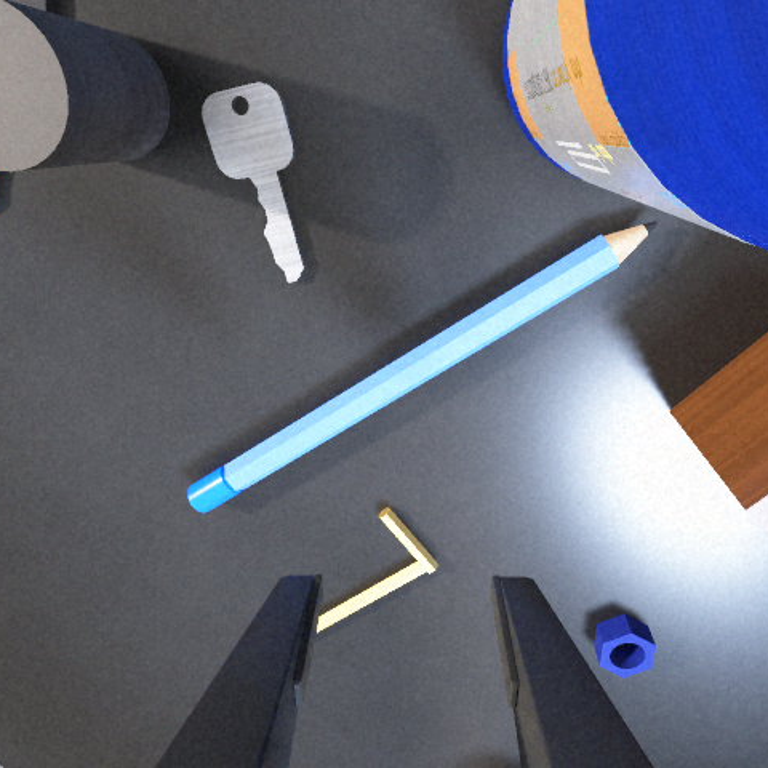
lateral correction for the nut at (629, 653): right 7.0 cm
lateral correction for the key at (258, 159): left 3.5 cm
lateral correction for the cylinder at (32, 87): left 6.4 cm
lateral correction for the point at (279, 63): left 2.9 cm
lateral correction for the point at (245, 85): left 3.6 cm
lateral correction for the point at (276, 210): left 3.2 cm
